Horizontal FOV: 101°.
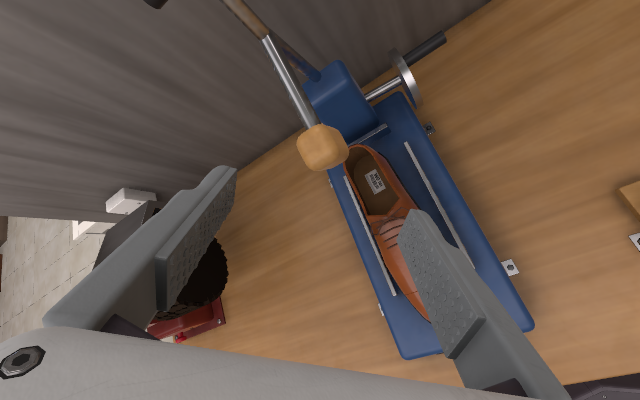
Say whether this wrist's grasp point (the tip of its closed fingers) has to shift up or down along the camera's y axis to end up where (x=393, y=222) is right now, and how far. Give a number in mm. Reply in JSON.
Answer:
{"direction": "down", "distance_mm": 30}

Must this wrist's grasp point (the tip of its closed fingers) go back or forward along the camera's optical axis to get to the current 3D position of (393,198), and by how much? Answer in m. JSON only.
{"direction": "forward", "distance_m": 0.303}

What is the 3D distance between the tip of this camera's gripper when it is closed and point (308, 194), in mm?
484

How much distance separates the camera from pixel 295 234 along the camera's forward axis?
2.063 ft

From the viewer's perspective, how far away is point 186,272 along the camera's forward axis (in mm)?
89

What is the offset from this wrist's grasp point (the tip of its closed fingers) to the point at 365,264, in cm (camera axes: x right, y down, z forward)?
(8.1, 11.4, 33.6)

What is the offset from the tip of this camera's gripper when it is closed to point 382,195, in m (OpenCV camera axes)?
(0.106, -0.010, 0.311)

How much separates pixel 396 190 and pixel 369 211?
0.081 metres

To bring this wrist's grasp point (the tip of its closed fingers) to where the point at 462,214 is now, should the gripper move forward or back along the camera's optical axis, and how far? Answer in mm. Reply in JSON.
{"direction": "forward", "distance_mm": 274}

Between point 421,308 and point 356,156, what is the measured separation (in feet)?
0.857

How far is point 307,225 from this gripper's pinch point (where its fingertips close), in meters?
0.475

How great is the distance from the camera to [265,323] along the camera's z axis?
630 millimetres

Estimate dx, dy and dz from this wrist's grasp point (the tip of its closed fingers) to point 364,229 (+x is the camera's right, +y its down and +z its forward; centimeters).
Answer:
(8.1, 5.1, 34.5)

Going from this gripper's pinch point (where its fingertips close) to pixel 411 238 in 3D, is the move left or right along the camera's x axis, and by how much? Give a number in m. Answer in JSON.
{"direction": "right", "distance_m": 0.045}

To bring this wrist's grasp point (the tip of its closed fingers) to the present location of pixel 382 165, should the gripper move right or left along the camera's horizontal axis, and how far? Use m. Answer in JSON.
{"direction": "right", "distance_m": 0.096}

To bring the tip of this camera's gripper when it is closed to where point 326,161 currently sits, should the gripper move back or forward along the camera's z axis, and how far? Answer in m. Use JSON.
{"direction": "forward", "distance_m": 0.071}

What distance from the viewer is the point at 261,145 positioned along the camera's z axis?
677mm

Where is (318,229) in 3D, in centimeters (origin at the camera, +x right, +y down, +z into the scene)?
(-0.3, 6.7, 60.3)

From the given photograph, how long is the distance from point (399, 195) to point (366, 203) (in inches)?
3.31

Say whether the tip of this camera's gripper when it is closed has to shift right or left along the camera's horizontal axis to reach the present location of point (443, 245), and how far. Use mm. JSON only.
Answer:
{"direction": "right", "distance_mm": 52}
